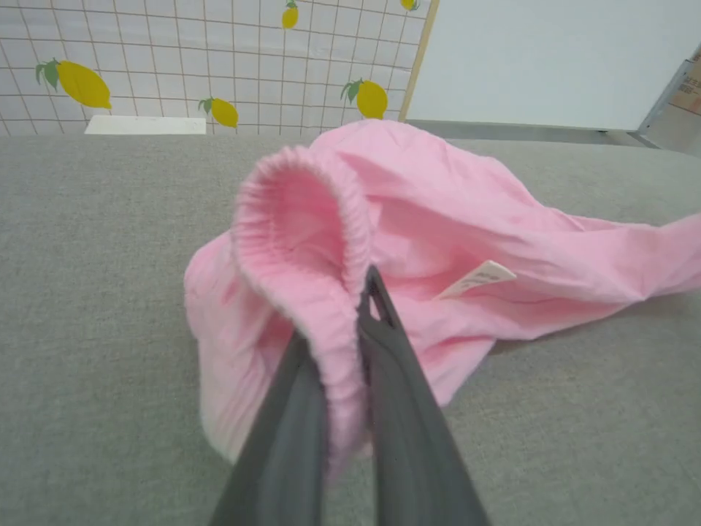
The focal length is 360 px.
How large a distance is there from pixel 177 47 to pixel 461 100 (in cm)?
74.6

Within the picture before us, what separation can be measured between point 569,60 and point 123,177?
4.016 ft

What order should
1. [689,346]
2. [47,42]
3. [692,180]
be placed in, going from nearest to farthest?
[689,346]
[692,180]
[47,42]

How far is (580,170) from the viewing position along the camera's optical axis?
0.362 m

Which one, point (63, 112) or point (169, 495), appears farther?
point (63, 112)

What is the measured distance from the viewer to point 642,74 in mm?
1133

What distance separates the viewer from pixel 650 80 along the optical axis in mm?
1161

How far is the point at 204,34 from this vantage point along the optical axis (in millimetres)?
588

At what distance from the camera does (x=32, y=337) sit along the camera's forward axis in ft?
0.465

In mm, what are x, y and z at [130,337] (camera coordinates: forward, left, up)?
(150, 94, -32)

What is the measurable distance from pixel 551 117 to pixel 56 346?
136.6 cm

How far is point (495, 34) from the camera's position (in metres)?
0.900

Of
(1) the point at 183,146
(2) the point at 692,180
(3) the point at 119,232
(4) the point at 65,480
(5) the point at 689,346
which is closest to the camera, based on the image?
(4) the point at 65,480

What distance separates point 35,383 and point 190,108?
0.667 m

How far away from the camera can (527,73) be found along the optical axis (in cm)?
101.1

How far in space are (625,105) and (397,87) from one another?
956 millimetres

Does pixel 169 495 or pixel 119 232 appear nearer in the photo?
pixel 169 495

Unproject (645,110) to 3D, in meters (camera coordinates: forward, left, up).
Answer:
(1.257, -1.033, 0.533)

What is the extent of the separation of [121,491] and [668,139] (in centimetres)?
203.5

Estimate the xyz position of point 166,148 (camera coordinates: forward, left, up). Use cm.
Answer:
(25.7, 13.6, 8.5)

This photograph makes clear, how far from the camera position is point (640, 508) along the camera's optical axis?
147mm

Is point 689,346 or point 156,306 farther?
point 689,346

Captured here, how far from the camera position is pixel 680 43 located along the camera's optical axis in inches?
42.72
